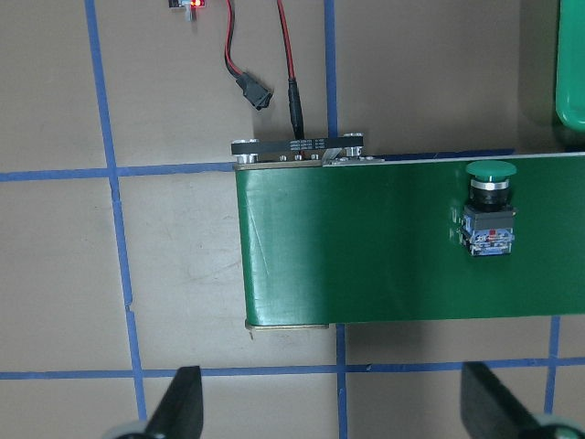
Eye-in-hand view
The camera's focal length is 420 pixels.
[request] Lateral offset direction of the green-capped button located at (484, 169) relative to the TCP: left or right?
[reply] Should be right.
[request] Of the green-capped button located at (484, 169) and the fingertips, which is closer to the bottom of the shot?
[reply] The fingertips are nearer the bottom of the shot than the green-capped button located at (484, 169).
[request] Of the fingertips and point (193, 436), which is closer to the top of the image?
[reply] The fingertips are nearer the top of the image than point (193, 436).
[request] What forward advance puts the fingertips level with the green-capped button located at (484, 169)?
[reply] I'd say 212 millimetres.
